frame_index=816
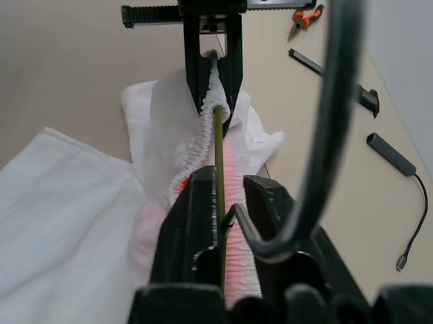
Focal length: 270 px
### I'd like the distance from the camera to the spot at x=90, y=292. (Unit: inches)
9.7 in.

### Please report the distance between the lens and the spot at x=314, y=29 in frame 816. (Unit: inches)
21.9 in.

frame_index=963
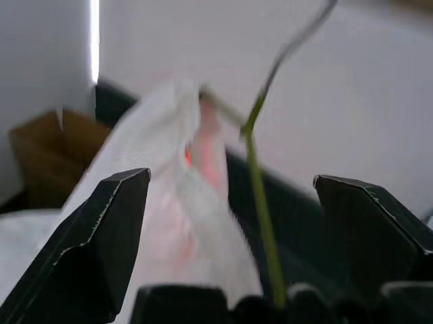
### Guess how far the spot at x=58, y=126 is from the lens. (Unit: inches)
34.2 in.

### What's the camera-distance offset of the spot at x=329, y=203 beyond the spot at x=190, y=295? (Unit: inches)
1.8 in.

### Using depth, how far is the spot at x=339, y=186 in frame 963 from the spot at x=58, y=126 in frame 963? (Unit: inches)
37.7 in.

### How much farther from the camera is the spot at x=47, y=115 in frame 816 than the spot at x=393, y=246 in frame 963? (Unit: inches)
8.6 in.

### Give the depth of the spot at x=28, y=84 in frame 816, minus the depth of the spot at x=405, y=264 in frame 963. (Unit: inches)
8.8 in.

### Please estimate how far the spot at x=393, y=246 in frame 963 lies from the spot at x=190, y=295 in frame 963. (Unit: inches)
2.0 in.

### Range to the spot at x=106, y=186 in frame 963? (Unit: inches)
2.9 in.

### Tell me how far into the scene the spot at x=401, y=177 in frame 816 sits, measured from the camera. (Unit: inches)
20.3 in.

